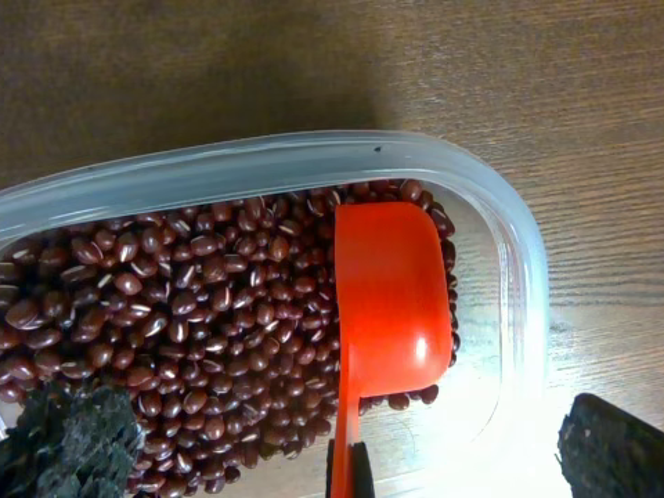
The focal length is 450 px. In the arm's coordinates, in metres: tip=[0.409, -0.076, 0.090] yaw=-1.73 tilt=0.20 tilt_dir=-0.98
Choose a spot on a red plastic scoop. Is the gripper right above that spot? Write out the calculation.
Red plastic scoop: at (411, 327)
Where the gripper would land: (331, 309)
Error right in the picture ≈ 0.020 m
Error up in the picture ≈ 0.004 m
Picture right, in the arm's axes = (cos(yaw), sin(yaw)) = (cos(-1.73), sin(-1.73)) = (-0.159, -0.987)
Picture up, in the arm's axes = (-sin(yaw), cos(yaw)) = (0.987, -0.159)
Move = error right × picture right + error up × picture up = 0.020 × (-0.159, -0.987) + 0.004 × (0.987, -0.159) = (0.001, -0.020) m
Target = tip + move = (0.409, -0.076) + (0.001, -0.020) = (0.410, -0.096) m
Distance to move = √(0.001² + (-0.020)²) = 0.02002 m
Lined up (within 0.02 m)? 0.02002 ≥ 0.02, so no
